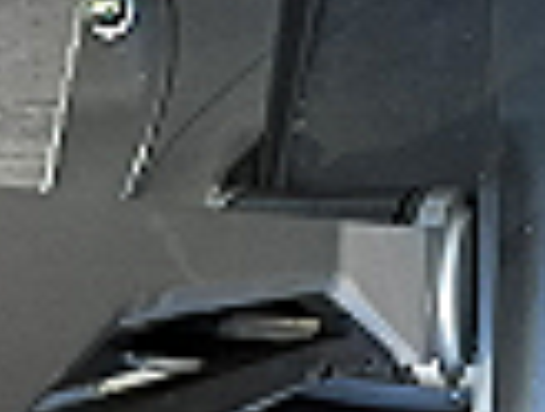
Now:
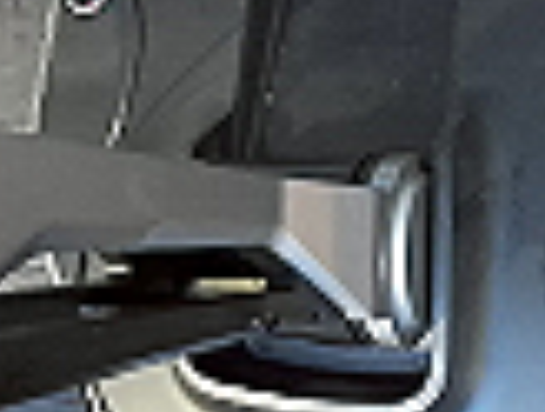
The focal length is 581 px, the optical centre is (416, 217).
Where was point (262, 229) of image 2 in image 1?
[321, 277]
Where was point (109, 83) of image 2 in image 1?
[135, 108]
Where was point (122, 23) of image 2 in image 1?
[149, 47]
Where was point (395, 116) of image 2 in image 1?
[431, 145]
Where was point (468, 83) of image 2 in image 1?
[509, 114]
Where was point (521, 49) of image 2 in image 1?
out of view
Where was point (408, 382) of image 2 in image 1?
out of view
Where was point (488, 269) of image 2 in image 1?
[532, 305]
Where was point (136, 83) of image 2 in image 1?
[162, 109]
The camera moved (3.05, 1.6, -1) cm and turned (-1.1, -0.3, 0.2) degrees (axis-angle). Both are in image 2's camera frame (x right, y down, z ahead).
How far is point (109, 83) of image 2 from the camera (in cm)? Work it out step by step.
Match in image 1: (135, 108)
Lens distortion: small
With the camera's turn undone = (135, 108) rotated by (1.1, 0.3, -0.2) degrees = (137, 98)
Disparity in x = 137 − 109 = 28 px
Pixels from centre = 137 − 416 = -279 px
Depth = (focal length × move right − pixels from centre × move ahead) ÷ disparity = (581 × 3.05 − (-279) × (-1)) ÷ 28 = (1772.05 − 279) ÷ 28 = 1493.05 ÷ 28 = 53.3 cm
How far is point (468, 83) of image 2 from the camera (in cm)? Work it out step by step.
Match in image 1: (509, 114)
Lens distortion: small
With the camera's turn undone = (509, 114) rotated by (1.1, 0.3, -0.2) degrees = (512, 102)
Disparity in x = 512 − 468 = 44 px
Pixels from centre = 512 − 416 = 96 px
Depth = (focal length × move right − pixels from centre × move ahead) ÷ disparity = (581 × 3.05 − 96 × (-1)) ÷ 44 = (1772.05 − (-96)) ÷ 44 = 1868.05 ÷ 44 = 42.5 cm
